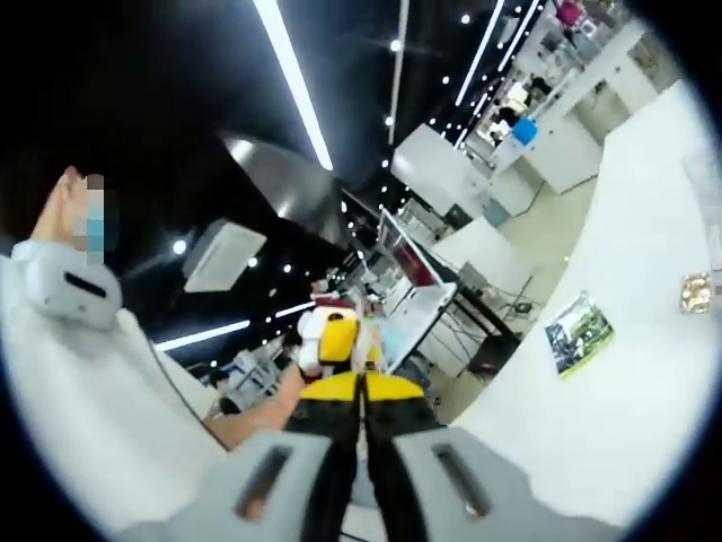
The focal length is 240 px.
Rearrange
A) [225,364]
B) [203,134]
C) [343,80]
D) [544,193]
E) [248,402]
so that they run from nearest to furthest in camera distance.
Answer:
[203,134]
[343,80]
[544,193]
[248,402]
[225,364]

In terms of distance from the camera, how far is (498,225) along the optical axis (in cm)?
365.9

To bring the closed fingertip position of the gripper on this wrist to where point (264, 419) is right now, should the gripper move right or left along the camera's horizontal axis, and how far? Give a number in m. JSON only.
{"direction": "left", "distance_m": 0.151}

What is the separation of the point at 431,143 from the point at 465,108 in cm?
203.5

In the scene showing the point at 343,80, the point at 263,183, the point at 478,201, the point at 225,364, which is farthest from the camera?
the point at 225,364

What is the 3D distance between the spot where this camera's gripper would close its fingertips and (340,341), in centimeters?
5.4

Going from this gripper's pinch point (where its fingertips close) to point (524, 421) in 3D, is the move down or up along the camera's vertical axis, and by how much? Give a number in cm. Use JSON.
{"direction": "down", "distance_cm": 18.6}

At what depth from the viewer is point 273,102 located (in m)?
1.75

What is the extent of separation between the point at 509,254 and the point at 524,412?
72.57 inches

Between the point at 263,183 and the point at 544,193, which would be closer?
the point at 263,183

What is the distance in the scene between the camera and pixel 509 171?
282.5 cm

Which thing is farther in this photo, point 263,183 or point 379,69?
point 379,69

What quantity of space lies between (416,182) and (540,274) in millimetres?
3354

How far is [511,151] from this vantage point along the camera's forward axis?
235.7cm

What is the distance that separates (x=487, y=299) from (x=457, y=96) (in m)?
4.99

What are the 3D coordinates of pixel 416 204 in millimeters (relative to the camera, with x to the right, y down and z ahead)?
(1172, -1359, 4894)

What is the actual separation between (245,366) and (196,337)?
192.9 cm

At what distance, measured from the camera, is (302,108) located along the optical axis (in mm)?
1730

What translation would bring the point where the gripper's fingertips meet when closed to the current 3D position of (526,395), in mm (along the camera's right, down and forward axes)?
(268, 163, 159)

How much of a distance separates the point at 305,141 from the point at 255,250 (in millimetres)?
1525

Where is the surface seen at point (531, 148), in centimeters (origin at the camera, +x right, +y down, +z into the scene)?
(188.0, -132.6, 187.0)

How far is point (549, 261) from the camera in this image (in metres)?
1.62

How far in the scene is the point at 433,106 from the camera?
4019 millimetres

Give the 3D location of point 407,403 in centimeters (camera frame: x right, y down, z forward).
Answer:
(1.7, 5.1, 7.8)

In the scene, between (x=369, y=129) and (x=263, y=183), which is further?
(x=369, y=129)

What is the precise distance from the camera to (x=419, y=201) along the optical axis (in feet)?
15.94

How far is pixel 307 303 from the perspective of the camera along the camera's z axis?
219.61 inches
